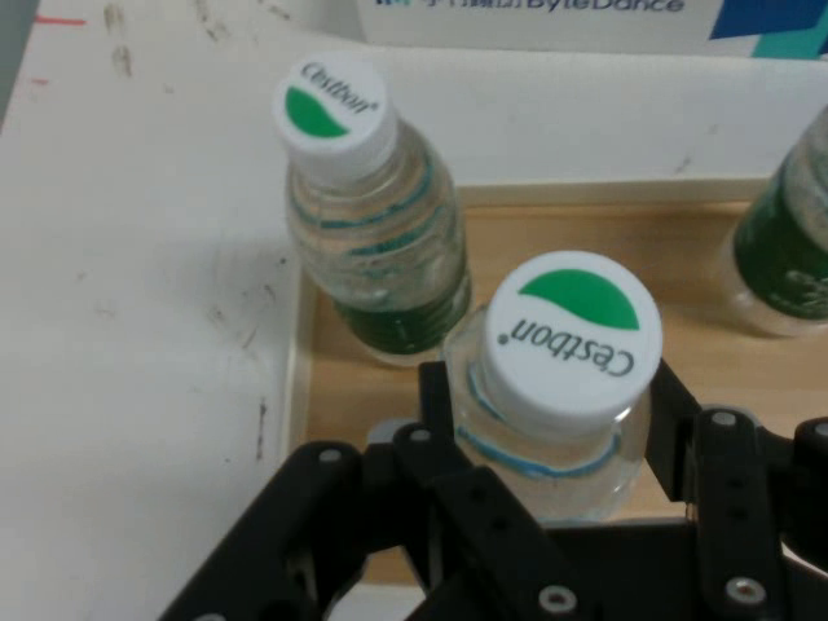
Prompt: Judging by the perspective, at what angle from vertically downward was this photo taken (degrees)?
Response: 18°.

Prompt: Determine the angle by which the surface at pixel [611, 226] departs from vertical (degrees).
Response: 88°.

